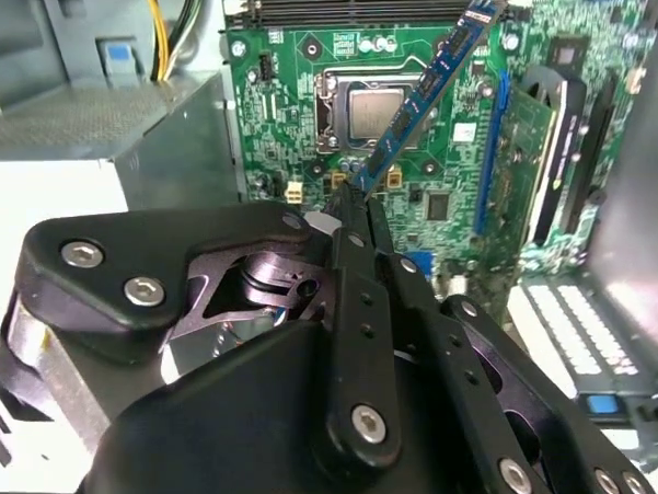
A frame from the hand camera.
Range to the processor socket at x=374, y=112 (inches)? around 10 inches
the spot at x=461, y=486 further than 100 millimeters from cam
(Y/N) N
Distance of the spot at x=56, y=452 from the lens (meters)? around 0.21 meters
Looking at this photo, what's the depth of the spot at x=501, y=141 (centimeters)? around 25 centimeters
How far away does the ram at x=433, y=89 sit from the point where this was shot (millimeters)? around 169 millimeters
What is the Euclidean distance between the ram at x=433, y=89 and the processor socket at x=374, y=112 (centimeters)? around 10 centimeters
